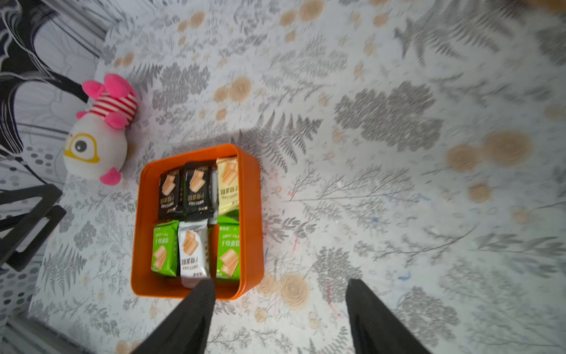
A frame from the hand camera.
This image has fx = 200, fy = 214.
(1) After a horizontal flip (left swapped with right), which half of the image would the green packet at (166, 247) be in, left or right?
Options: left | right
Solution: right
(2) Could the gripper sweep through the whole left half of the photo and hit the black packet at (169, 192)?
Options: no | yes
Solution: yes
